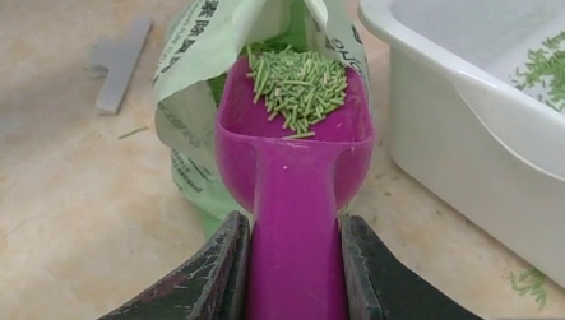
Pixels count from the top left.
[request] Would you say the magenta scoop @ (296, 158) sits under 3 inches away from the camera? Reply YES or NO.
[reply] NO
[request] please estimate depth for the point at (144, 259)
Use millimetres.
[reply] about 407 millimetres
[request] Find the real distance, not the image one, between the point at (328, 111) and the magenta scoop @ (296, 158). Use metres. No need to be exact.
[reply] about 0.06 metres
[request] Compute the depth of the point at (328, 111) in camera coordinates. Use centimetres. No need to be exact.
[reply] about 22 centimetres
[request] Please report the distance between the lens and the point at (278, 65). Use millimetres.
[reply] about 230 millimetres
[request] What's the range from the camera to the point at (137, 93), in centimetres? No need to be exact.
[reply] about 54 centimetres
